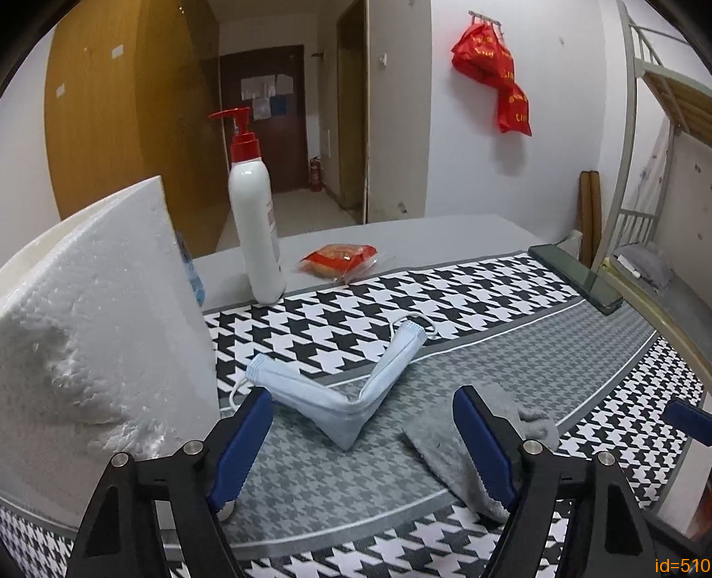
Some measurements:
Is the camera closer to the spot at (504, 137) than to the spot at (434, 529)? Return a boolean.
False
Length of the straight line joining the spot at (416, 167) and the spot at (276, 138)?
Around 2.61 meters
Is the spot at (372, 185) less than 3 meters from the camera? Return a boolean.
True
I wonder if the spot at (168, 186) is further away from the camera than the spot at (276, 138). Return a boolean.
False
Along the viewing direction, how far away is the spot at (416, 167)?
Around 1.30 meters
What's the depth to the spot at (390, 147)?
Around 1.51 meters
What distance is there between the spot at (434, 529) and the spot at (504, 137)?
Around 1.60 meters
